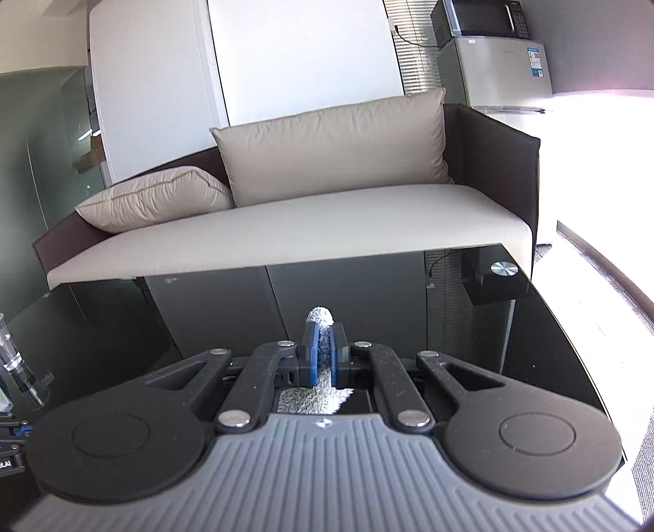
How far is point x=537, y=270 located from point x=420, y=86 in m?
1.18m

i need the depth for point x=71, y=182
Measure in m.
2.49m

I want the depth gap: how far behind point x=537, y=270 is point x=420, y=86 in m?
0.38m

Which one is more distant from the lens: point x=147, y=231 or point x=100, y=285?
point x=147, y=231

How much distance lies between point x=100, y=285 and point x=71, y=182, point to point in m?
3.12m

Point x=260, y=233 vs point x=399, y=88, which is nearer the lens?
point x=260, y=233

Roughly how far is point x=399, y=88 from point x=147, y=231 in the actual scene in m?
1.34m

